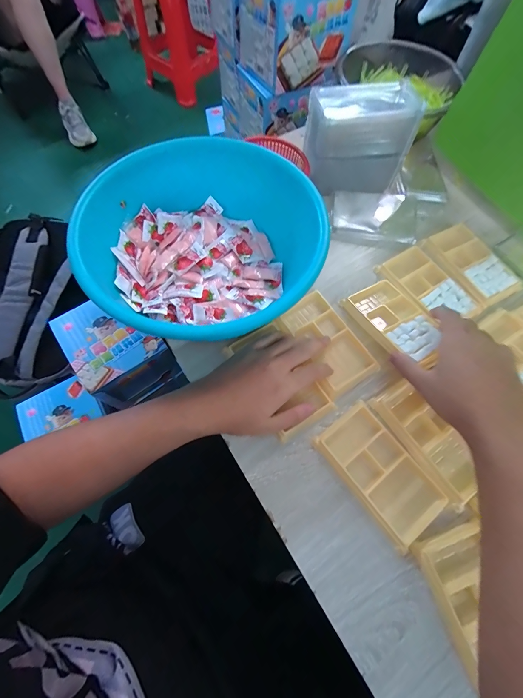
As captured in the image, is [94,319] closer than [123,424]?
No

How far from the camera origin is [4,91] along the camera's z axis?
1317 mm

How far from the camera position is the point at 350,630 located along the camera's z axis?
0.269 m

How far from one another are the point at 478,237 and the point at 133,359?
59.3 cm

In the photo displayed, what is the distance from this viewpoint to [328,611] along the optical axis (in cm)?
27.5

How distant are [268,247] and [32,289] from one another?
0.655 m

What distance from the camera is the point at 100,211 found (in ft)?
1.161

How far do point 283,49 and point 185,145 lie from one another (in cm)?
32.8

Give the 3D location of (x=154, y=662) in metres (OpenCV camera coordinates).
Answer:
(-0.167, 0.491, 0.454)

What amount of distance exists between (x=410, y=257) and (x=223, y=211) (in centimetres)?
29.1

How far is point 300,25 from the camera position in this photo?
48.6cm

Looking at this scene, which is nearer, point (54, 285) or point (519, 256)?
point (519, 256)

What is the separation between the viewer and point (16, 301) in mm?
734

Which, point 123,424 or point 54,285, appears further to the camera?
point 54,285

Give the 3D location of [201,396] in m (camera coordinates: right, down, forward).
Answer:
(-0.063, 0.051, 0.308)

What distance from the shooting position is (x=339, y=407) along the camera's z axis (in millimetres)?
352

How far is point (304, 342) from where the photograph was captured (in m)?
0.345

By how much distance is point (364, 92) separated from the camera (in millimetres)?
432

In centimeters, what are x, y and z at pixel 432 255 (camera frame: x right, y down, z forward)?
(25.8, -14.2, 43.8)

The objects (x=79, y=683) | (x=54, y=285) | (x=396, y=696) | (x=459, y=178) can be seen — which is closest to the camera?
(x=79, y=683)

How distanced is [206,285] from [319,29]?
51.9cm

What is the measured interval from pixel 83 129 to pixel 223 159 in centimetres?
145.8

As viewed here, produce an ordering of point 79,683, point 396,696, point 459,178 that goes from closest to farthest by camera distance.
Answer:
point 79,683
point 396,696
point 459,178
